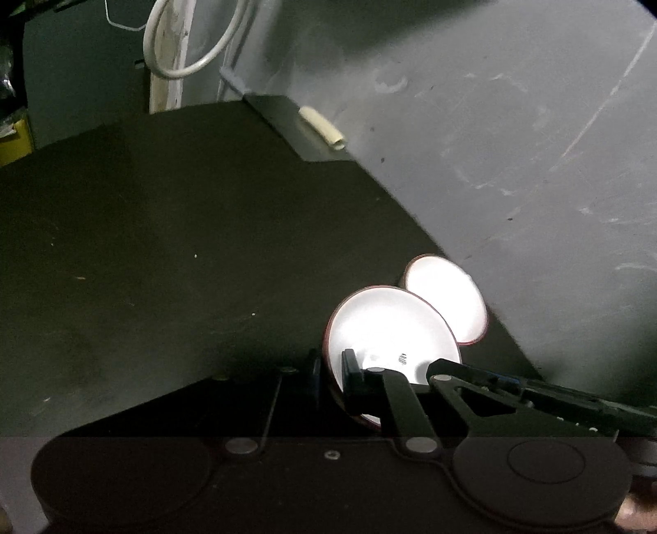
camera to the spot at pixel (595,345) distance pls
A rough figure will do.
Close to 23 cm.

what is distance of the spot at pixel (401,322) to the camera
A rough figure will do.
Roughly 19 cm from the viewpoint.

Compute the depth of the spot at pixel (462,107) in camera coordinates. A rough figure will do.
It's roughly 25 cm from the lens.

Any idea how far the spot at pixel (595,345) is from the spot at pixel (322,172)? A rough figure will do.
Approximately 36 cm.

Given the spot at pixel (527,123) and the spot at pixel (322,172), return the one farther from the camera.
I'd go with the spot at pixel (322,172).

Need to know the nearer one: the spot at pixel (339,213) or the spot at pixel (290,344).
That would be the spot at pixel (290,344).

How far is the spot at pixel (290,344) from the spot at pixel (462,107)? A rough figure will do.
27 cm or so.

